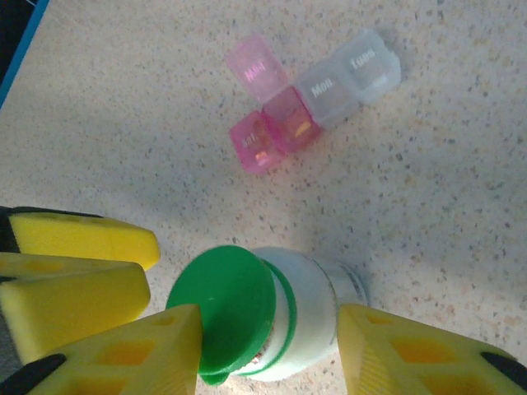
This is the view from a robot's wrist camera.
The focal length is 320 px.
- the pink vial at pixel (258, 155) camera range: 21.5 cm
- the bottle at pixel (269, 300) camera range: 9.2 cm
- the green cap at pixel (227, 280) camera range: 10.0 cm
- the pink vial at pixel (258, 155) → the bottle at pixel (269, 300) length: 13.6 cm
